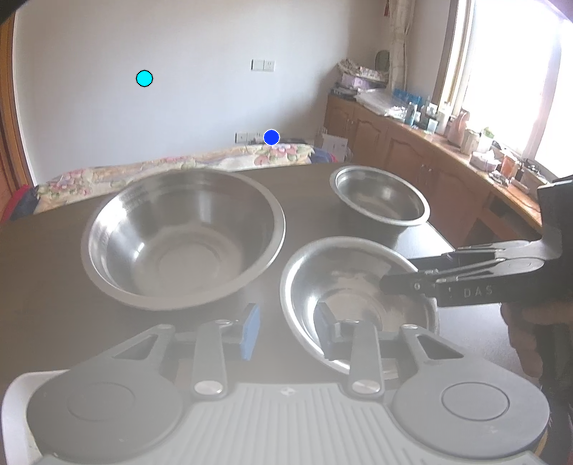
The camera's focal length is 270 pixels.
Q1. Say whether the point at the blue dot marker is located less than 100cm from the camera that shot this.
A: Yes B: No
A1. B

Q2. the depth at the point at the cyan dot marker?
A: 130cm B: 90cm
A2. A

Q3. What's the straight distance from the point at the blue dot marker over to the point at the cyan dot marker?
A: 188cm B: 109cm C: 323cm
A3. B

